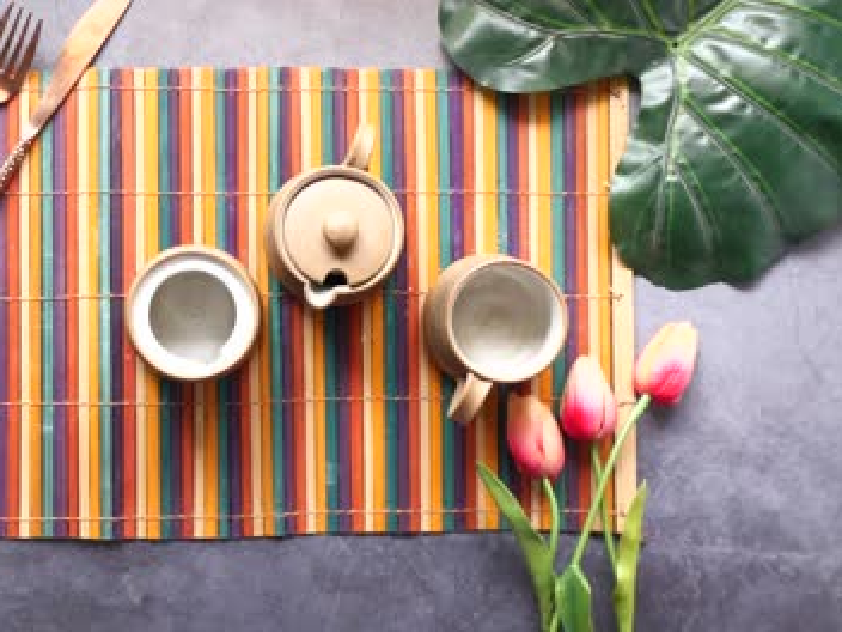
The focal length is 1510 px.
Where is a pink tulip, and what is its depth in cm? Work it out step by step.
Position in the image: (587, 403)
Endpoints: (584, 357), (589, 439)
Size in the image = sqrt((589 - 584)^2 + (439 - 357)^2) = 82 px
Actual size ≈ 4.5 cm
Distance = focal length * actual size / size in the image = 1510 * 4.5 / 82 = 82.9 cm
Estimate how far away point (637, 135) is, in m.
0.856
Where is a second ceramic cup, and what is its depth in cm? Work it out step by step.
Position in the image: (491, 326)
Endpoints: (448, 412), (529, 266)
Size in the image = sqrt((529 - 448)^2 + (412 - 266)^2) = 167 px
Actual size ≈ 9.3 cm
Distance = focal length * actual size / size in the image = 1510 * 9.3 / 167 = 84.1 cm
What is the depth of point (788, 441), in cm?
87.7
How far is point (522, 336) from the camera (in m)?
0.848
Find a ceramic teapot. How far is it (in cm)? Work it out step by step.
Position in the image: (336, 231)
Endpoints: (309, 305), (371, 128)
Size in the image = sqrt((371 - 309)^2 + (305 - 128)^2) = 188 px
Actual size ≈ 9.8 cm
Distance = focal length * actual size / size in the image = 1510 * 9.8 / 188 = 78.7 cm
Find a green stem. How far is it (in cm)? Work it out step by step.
Position in the image: (608, 475)
Endpoints: (570, 563), (642, 396)
Size in the image = sqrt((642 - 570)^2 + (563 - 396)^2) = 182 px
Actual size ≈ 10.1 cm
Distance = focal length * actual size / size in the image = 1510 * 10.1 / 182 = 83.8 cm
